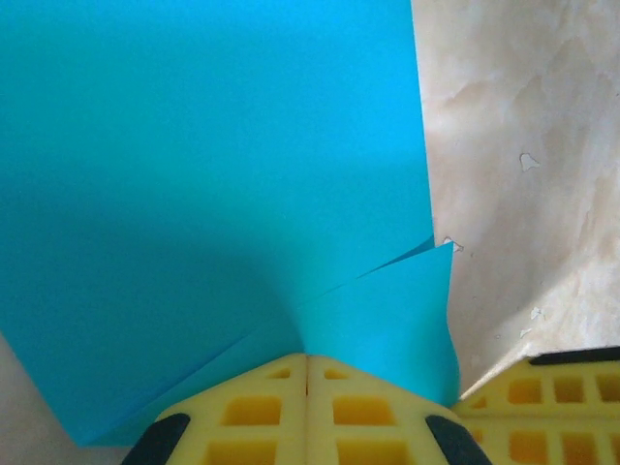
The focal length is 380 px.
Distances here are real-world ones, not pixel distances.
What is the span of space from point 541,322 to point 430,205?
4.41 inches

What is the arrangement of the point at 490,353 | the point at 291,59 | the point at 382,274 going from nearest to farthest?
the point at 291,59 → the point at 382,274 → the point at 490,353

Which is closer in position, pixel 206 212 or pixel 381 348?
pixel 206 212

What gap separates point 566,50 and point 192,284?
6.41 inches

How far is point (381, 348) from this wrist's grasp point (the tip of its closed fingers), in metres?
0.03

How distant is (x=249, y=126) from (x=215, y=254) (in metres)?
0.03

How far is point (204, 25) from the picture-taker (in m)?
0.07

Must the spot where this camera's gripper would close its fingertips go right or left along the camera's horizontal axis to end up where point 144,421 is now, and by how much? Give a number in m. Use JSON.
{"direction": "left", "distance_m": 0.032}

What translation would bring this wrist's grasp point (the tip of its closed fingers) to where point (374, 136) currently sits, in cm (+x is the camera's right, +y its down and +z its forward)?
(1.7, -5.9, 0.0)

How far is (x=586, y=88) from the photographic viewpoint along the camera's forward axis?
16.1 centimetres

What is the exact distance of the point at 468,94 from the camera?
114 mm

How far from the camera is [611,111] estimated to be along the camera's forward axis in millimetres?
182

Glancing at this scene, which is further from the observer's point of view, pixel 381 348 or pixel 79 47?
pixel 381 348

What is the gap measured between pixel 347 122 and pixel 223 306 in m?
0.05

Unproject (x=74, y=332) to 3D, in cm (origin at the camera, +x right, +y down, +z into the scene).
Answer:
(-3.8, 1.6, 6.3)

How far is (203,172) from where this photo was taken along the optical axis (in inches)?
2.78

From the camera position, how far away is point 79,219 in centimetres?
6.1

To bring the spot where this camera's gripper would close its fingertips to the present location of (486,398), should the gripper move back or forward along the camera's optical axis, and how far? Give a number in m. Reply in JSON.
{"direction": "forward", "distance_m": 0.029}

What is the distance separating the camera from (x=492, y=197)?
0.436 ft

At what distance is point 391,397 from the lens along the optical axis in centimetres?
7.0

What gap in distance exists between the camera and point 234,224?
7.6cm

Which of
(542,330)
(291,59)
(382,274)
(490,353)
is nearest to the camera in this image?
(291,59)

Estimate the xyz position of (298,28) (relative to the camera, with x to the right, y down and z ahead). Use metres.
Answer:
(-0.001, -0.042, 0.077)

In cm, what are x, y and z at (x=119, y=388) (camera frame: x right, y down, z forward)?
(-3.4, 2.8, 6.9)

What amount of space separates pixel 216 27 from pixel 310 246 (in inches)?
1.88

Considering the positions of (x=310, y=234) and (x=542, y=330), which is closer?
(x=310, y=234)

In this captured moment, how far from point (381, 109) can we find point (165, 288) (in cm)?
6.5
